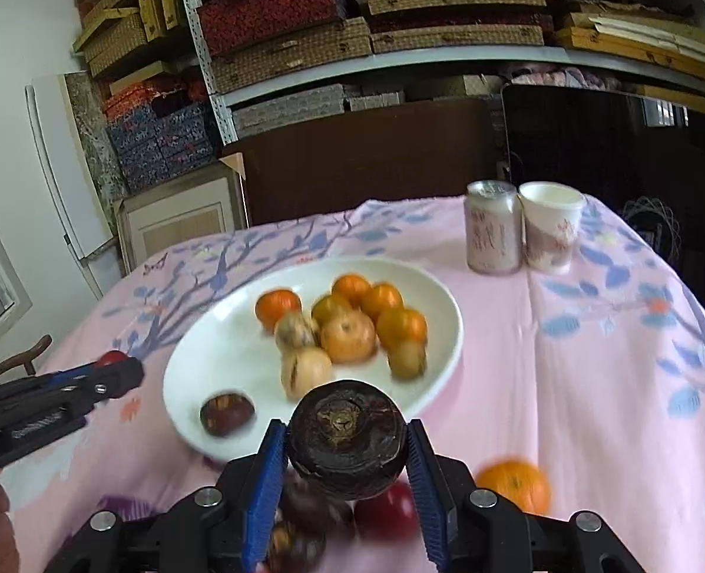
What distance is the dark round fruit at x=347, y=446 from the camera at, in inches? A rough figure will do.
4 in.
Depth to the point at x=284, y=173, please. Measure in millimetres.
1174 mm.
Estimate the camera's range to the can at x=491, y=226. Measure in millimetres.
353 mm.
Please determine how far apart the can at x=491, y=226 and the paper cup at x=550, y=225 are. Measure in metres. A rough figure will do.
0.06 m.
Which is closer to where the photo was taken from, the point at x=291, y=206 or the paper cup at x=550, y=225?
The paper cup at x=550, y=225.
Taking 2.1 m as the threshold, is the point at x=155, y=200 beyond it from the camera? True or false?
False.
